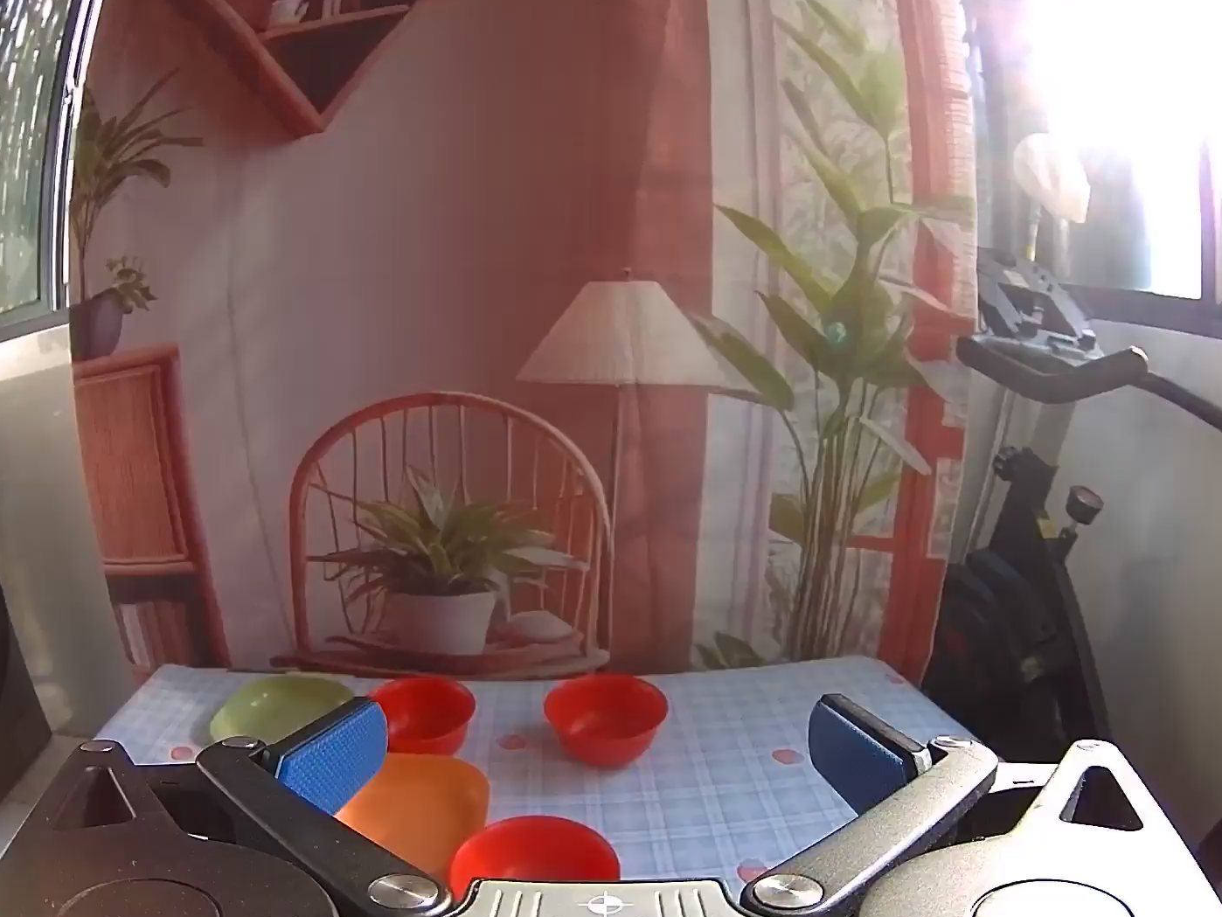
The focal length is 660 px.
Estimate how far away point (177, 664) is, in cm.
82.6
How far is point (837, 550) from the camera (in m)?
0.868
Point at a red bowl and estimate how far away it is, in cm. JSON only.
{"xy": [606, 719], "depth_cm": 66.1}
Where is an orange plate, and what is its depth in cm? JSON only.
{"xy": [420, 806], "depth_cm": 54.1}
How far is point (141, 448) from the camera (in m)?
0.720
